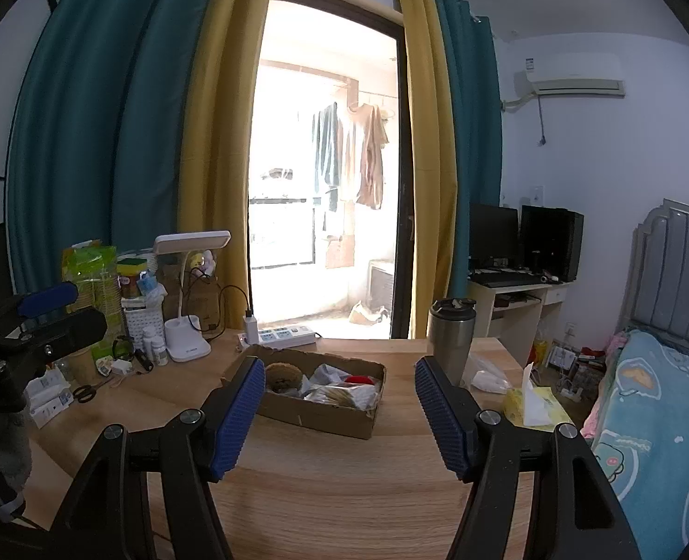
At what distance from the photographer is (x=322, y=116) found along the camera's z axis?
5.498 feet

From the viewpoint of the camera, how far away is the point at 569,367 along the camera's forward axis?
1556 millimetres

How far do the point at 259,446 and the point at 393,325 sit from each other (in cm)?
128.6

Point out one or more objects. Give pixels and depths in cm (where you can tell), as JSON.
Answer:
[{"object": "bed", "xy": [645, 422]}, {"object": "yellow tissue pack", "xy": [531, 405], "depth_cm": 32.6}]

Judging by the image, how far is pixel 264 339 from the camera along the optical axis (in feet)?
2.153

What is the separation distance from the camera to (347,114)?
170.5cm

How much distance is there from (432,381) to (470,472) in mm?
42

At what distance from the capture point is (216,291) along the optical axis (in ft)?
2.300

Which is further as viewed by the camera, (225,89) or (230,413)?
(225,89)

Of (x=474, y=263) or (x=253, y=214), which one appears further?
(x=253, y=214)

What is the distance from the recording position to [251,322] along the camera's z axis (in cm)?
61.9

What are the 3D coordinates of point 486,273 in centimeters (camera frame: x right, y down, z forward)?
(79.6, -3.7, 146.2)

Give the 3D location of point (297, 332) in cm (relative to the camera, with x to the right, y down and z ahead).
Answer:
(-11.9, 13.2, 71.1)

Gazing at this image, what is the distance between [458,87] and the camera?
104.2 cm

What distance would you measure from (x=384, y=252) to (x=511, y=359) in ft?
5.071

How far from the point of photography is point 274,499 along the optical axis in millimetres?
268

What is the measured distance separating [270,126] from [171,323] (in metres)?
1.632

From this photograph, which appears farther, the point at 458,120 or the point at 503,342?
the point at 503,342
